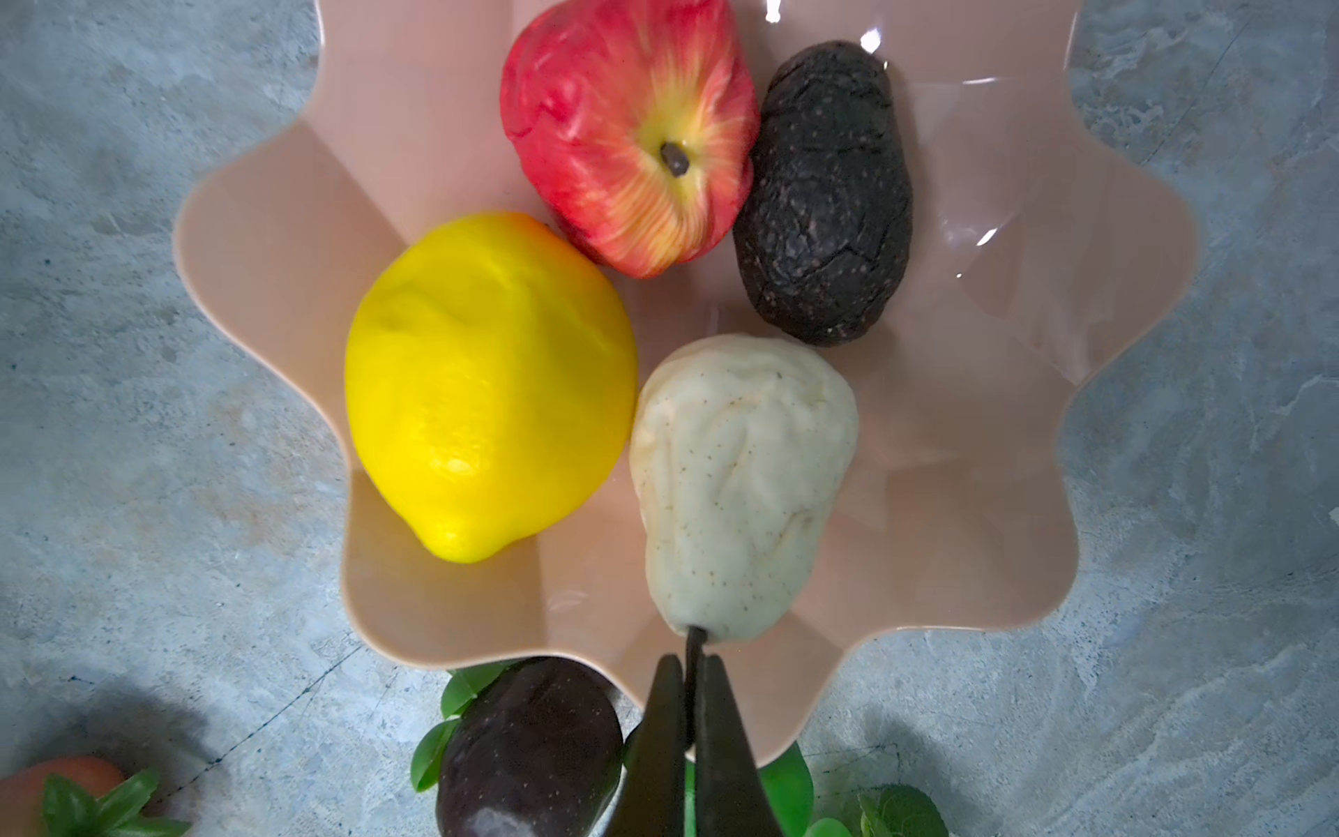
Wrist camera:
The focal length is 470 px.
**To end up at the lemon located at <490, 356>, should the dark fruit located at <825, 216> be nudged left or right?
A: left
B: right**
A: left

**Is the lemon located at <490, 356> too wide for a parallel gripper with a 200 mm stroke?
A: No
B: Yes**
A: No

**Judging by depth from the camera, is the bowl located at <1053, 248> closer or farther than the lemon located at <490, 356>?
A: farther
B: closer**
A: farther

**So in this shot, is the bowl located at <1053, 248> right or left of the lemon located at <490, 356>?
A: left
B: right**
B: right

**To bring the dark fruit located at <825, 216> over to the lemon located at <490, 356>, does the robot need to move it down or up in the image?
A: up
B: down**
B: down

